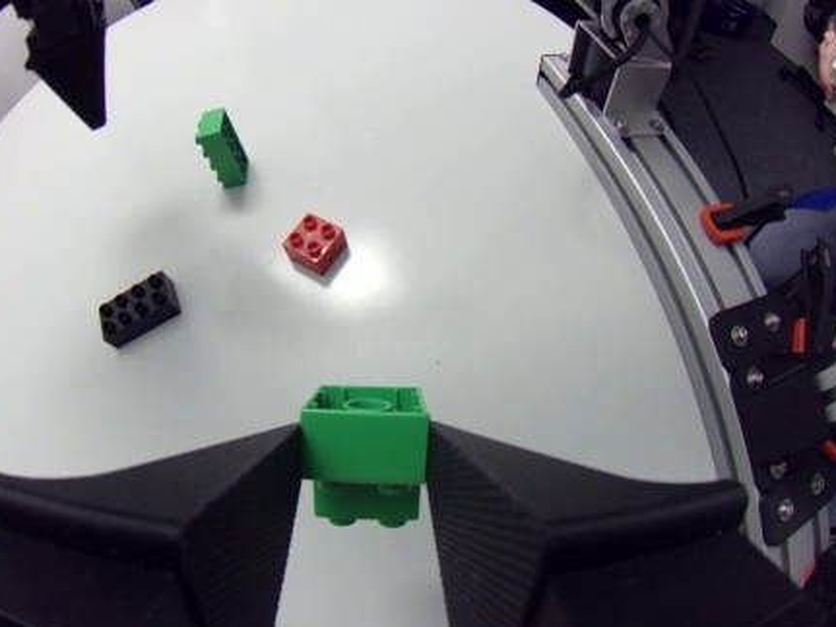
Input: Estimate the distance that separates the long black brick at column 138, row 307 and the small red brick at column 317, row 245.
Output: 14.0 cm
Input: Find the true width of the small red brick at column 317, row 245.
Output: 3.9 cm
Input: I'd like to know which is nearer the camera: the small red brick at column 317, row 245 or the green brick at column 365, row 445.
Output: the green brick
